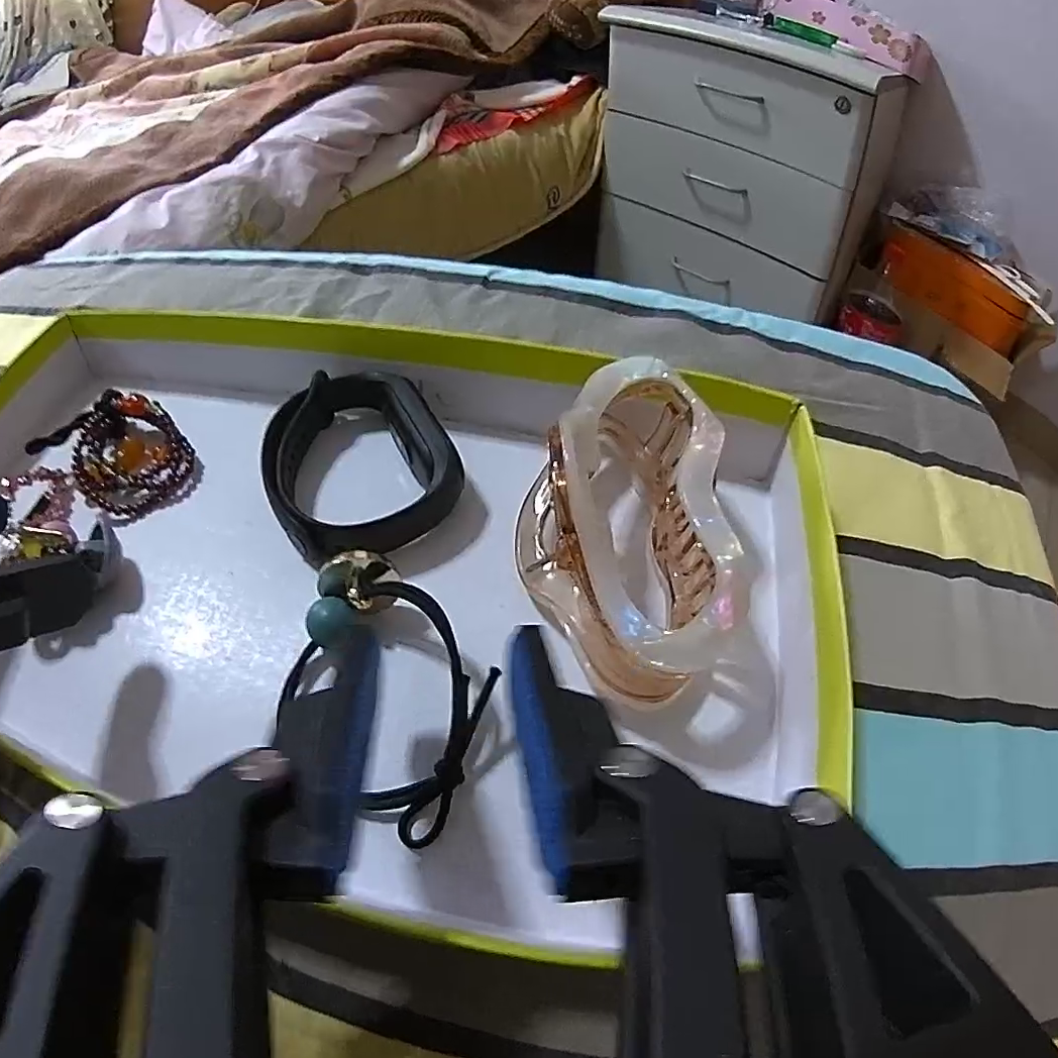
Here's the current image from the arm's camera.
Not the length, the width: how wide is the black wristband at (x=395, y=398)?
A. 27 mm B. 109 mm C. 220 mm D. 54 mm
D
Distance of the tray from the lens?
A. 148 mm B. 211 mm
A
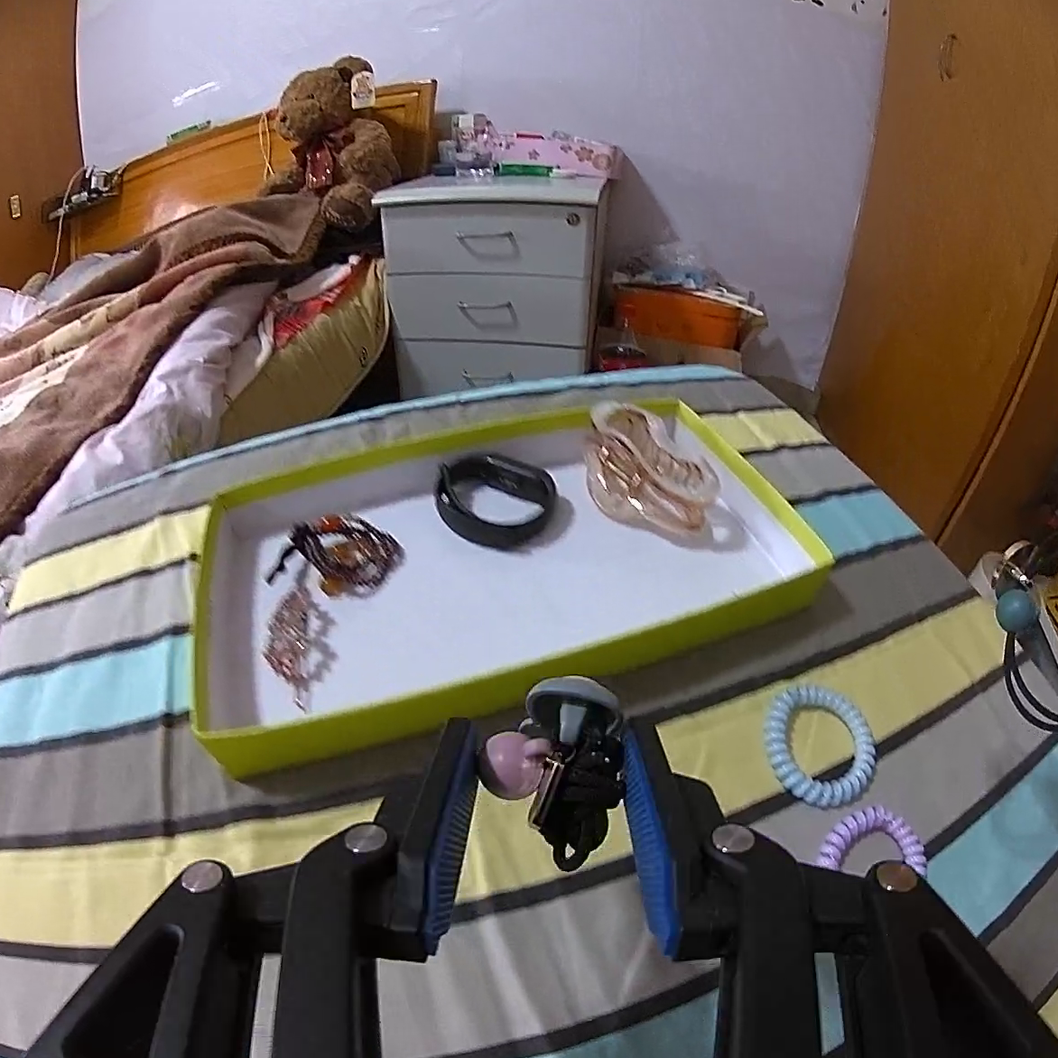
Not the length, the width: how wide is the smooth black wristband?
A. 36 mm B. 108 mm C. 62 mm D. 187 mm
C
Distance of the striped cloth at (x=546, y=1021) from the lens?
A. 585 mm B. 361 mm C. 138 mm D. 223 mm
C
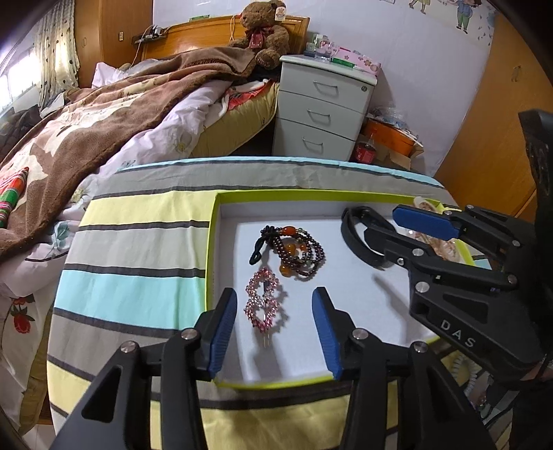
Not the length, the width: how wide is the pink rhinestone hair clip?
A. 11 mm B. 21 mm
B
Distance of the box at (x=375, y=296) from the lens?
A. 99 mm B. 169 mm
B
